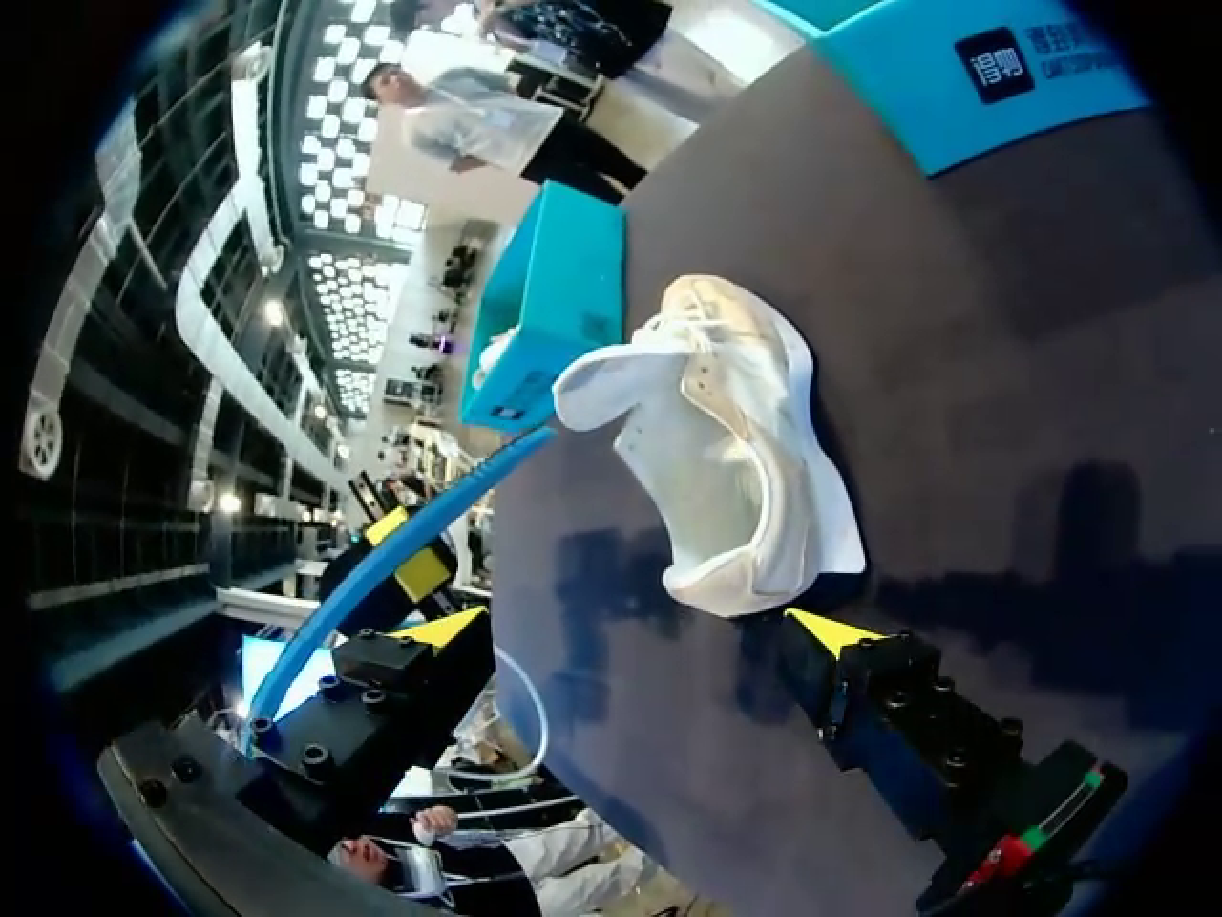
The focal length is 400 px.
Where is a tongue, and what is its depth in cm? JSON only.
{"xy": [600, 386], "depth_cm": 22.9}
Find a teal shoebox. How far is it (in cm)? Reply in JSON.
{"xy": [554, 285], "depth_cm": 45.9}
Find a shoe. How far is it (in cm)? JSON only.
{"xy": [711, 383], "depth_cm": 21.6}
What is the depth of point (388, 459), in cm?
632.1
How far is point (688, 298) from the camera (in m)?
0.29
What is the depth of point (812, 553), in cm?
20.5
